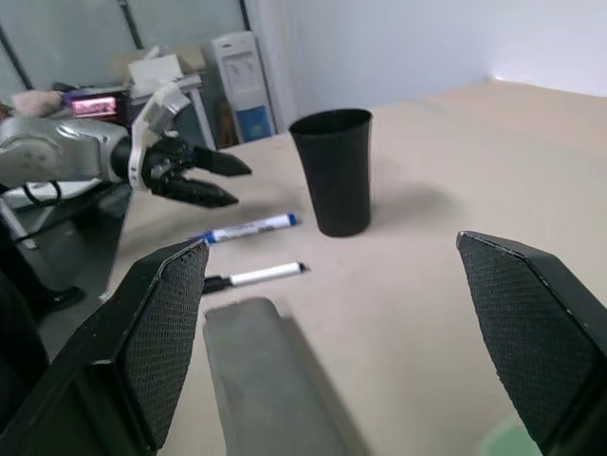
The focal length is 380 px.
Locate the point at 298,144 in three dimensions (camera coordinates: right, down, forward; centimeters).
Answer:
(0.0, -7.6, 34.2)

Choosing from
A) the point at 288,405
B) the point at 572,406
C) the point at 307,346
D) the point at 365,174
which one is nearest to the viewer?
the point at 572,406

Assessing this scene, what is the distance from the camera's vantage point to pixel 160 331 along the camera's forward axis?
0.228 feet

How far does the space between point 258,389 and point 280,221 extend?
22.7cm

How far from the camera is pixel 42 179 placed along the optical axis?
0.388 metres

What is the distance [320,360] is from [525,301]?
0.199 meters

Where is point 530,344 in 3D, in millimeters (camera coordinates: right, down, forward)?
(44, 22, 70)

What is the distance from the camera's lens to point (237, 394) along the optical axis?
21.4cm

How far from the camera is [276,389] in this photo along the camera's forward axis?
0.698ft

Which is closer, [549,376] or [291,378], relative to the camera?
[549,376]

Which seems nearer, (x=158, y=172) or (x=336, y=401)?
(x=336, y=401)

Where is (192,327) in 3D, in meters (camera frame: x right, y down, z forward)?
(-0.025, 0.023, 0.087)

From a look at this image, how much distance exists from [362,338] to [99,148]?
12.96 inches

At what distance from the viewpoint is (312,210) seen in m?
0.438

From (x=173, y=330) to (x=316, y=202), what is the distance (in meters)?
0.302

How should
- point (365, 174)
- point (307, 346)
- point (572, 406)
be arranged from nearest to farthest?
point (572, 406)
point (307, 346)
point (365, 174)

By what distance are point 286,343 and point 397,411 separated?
0.077 meters

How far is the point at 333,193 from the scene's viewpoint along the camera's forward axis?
349mm

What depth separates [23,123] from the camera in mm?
371

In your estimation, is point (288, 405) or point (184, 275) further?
point (288, 405)

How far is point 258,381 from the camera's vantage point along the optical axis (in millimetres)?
219

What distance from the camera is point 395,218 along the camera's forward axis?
0.387 metres

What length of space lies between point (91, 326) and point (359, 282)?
266mm
